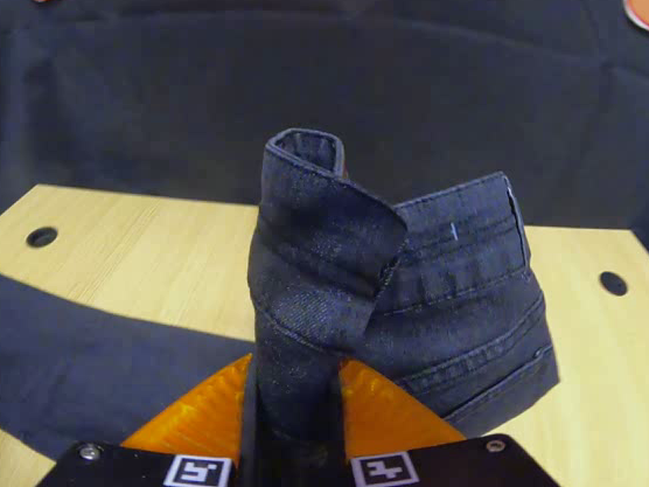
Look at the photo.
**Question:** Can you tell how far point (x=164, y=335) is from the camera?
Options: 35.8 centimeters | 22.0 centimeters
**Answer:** 35.8 centimeters

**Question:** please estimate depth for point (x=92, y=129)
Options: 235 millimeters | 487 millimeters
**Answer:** 487 millimeters

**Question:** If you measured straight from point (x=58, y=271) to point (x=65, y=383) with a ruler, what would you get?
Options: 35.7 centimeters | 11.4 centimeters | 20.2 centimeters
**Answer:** 20.2 centimeters

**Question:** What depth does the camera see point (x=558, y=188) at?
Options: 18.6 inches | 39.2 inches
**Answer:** 18.6 inches

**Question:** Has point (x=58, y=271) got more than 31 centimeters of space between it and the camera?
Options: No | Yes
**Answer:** Yes

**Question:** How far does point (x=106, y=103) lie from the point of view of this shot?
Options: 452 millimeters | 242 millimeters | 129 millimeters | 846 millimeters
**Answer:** 452 millimeters

